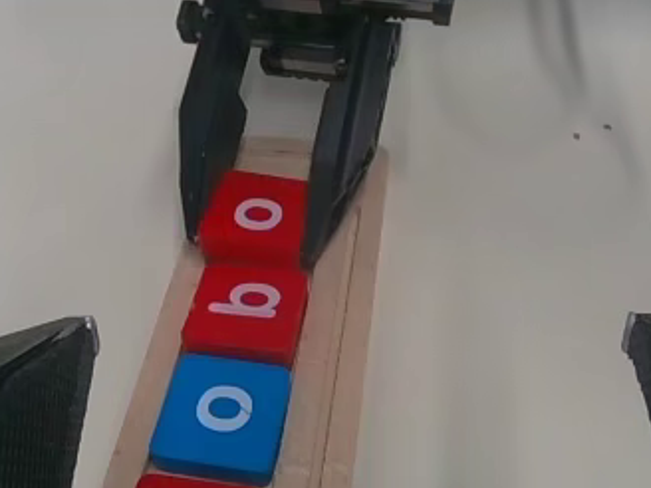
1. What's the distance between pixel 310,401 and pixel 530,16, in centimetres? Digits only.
20.7
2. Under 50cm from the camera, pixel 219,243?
yes
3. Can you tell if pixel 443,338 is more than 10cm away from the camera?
yes
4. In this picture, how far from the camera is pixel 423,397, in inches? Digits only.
8.2
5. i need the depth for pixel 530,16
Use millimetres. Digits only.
330
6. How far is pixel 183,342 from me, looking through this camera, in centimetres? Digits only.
20.9
